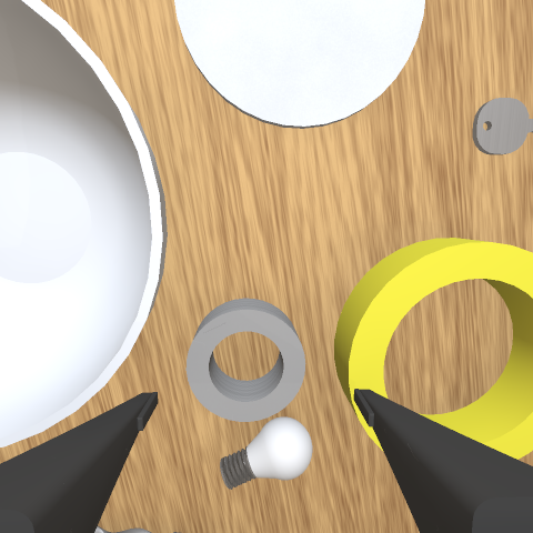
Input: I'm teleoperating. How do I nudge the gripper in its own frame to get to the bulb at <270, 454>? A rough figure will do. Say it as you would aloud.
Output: one centimetre right; three centimetres down; zero centimetres forward
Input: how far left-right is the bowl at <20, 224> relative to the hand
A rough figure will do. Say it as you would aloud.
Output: ten centimetres left
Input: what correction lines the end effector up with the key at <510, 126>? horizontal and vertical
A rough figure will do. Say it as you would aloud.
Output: eleven centimetres right; eleven centimetres up
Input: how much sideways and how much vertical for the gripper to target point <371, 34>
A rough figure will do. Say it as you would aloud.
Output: five centimetres right; fifteen centimetres up
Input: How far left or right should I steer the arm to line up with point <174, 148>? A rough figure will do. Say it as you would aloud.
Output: four centimetres left
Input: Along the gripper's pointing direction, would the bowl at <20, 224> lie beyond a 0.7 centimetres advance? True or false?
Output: true
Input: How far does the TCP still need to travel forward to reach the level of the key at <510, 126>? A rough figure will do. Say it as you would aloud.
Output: two centimetres
